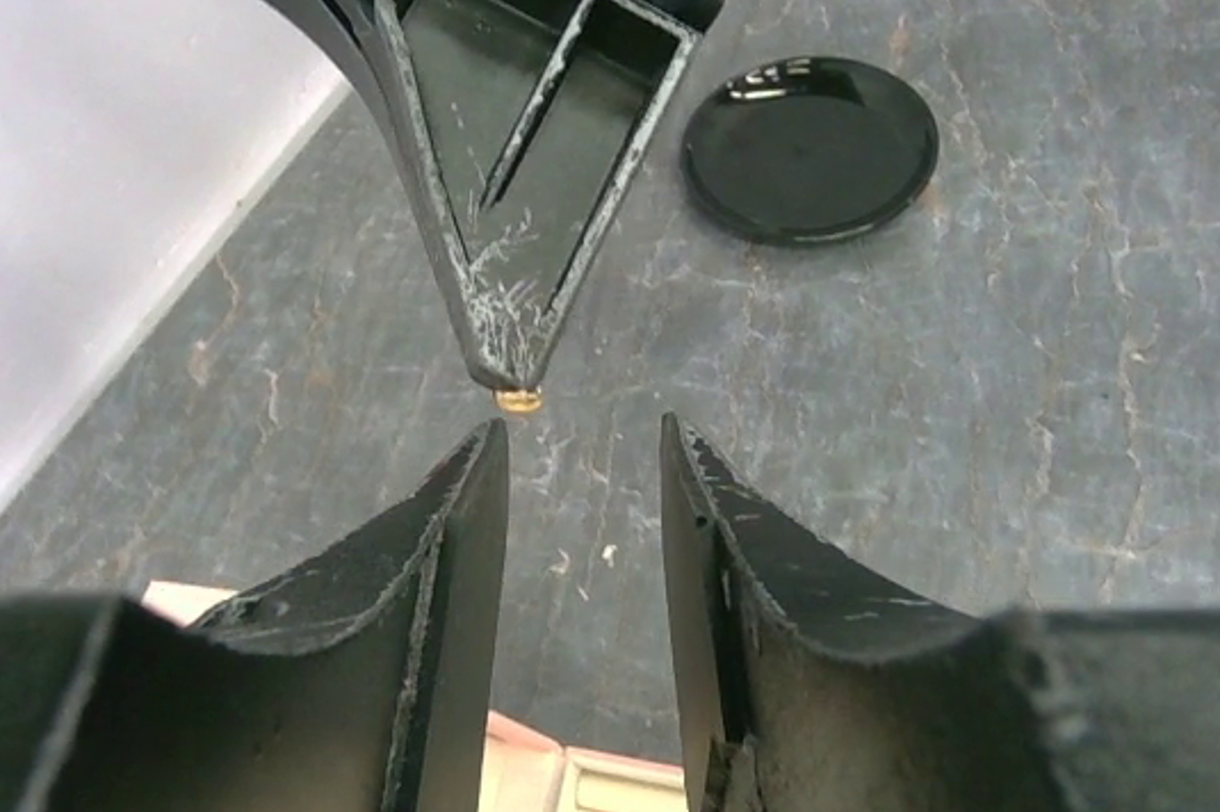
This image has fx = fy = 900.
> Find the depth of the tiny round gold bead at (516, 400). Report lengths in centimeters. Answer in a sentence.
The camera is 17.2 cm from the tiny round gold bead at (516, 400).
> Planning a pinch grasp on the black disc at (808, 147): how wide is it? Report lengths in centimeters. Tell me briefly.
Maybe 14.9 cm.
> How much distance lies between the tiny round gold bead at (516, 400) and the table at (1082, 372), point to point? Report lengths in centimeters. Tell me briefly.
Straight line: 37.0 cm.
